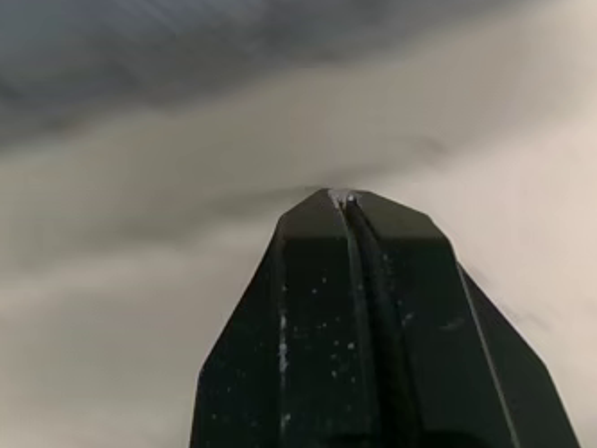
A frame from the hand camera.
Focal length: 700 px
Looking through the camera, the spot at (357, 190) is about 8.6 centimeters away.
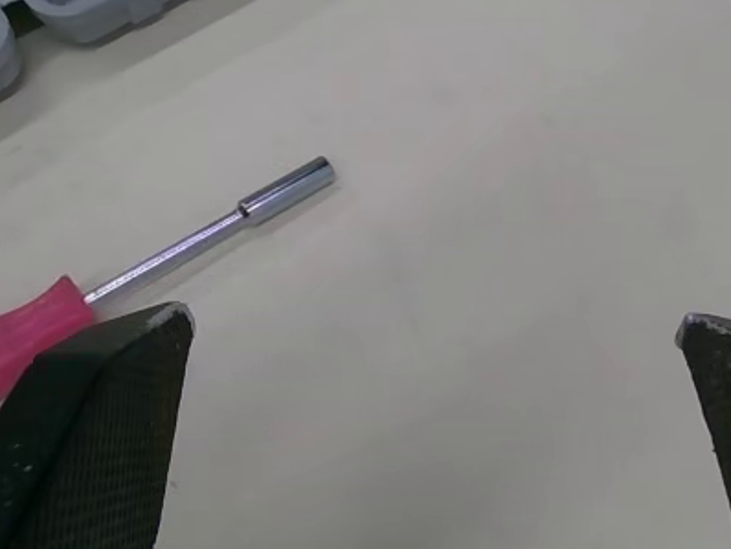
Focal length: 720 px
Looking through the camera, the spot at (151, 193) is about 24.2 centimeters away.
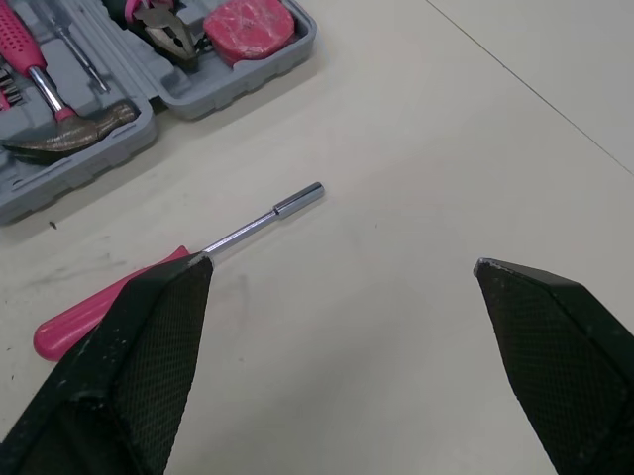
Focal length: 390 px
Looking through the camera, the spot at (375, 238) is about 23.6 centimeters away.
